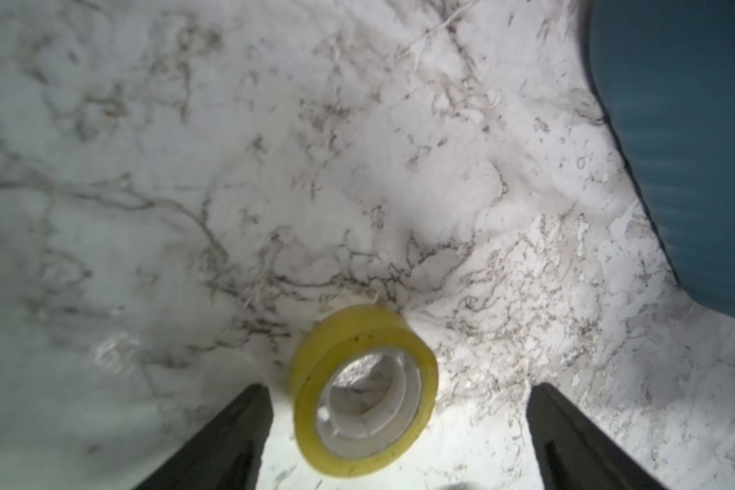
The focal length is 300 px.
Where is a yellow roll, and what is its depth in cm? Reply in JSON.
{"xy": [347, 446], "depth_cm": 9.5}
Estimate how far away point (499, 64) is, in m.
0.111
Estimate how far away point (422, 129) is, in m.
0.103
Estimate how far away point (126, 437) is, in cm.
8.2
